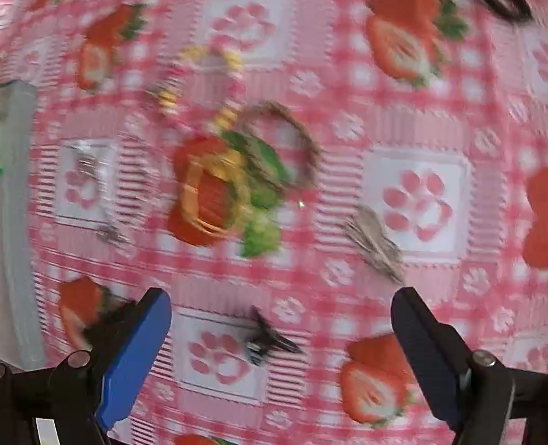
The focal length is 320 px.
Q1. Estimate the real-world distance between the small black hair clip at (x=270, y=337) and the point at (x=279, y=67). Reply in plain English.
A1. approx 18.5 cm

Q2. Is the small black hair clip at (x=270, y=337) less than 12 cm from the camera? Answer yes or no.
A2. No

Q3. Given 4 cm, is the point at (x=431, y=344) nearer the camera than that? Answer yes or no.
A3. No

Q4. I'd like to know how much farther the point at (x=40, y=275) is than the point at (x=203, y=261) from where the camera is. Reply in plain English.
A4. 3.5 cm, approximately.

